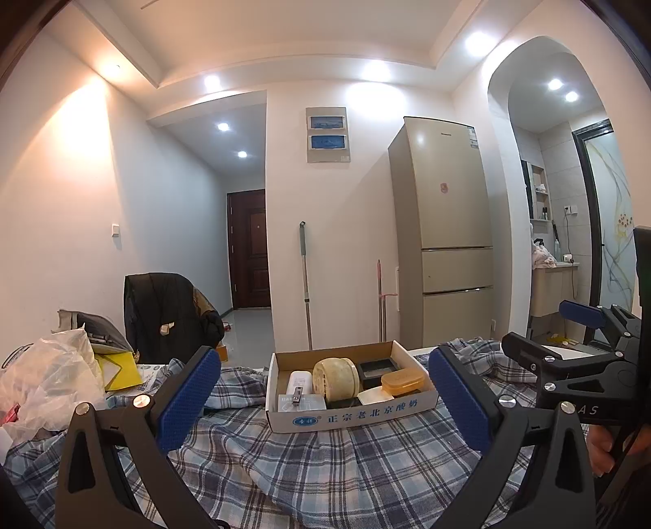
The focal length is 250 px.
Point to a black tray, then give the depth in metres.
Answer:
(376, 366), 0.423 metres

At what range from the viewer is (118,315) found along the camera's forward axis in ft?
4.77

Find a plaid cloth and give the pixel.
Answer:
(326, 460)

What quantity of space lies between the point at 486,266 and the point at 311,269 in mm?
1189

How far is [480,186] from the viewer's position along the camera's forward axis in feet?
4.17

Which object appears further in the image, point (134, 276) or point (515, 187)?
point (515, 187)

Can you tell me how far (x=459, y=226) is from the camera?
4.248 feet

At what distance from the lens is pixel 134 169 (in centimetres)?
161.5

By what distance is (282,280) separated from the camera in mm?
1777

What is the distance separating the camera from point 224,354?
2154mm

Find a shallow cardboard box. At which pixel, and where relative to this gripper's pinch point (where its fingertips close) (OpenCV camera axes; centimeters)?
[354,417], offset (3.8, 15.0, 15.4)

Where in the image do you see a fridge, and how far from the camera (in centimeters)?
[446,228], 129.7 centimeters

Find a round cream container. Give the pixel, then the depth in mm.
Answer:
(336, 377), 322 mm

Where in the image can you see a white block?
(300, 383)

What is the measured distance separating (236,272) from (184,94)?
326.2 centimetres

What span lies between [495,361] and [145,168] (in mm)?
2758

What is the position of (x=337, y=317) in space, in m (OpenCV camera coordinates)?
(0.090, 0.310, 1.794)

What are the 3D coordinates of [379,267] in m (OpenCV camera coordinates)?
(0.345, -0.048, 1.569)

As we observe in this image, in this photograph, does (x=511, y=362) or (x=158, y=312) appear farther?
(x=158, y=312)

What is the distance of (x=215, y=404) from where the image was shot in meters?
0.31

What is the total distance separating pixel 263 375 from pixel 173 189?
2803 mm

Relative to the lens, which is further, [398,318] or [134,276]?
[398,318]

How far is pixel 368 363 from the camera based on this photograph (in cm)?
43.5
